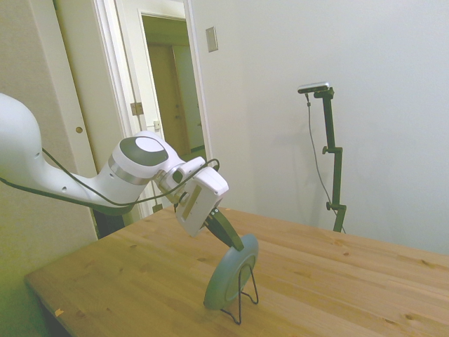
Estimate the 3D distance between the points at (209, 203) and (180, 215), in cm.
13.1
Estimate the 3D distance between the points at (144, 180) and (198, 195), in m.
0.116
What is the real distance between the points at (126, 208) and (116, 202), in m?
0.031
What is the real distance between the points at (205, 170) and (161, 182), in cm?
11.5
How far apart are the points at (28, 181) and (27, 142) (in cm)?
8.2
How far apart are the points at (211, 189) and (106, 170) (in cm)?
21.3
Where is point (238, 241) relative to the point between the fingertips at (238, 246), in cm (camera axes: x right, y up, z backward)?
0.1, 1.1, 0.4
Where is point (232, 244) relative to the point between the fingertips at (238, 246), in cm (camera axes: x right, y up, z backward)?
-1.2, 0.5, 0.7
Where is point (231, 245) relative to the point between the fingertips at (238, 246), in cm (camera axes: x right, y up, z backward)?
-1.5, 0.2, 0.3
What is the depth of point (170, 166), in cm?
60.6
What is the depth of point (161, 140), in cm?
65.0
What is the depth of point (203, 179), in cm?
54.1
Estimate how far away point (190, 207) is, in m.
0.617
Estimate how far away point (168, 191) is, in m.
0.601
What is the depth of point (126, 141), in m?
0.541
